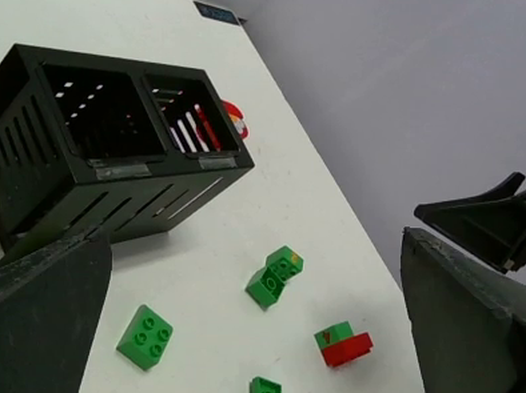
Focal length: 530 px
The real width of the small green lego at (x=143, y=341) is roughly three centimetres.
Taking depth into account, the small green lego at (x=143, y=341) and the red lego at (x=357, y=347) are twenty-nine centimetres apart.
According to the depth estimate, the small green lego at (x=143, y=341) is forty-two centimetres from the camera.
